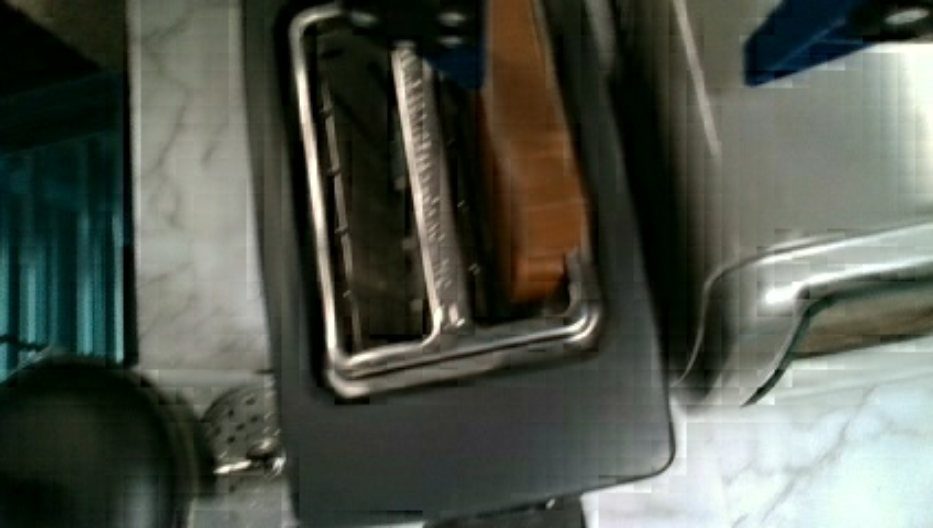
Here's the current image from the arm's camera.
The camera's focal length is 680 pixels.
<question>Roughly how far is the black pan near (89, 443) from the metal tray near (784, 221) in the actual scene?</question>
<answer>23.1 cm</answer>
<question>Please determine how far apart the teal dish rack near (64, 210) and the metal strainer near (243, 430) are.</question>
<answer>23.5 cm</answer>
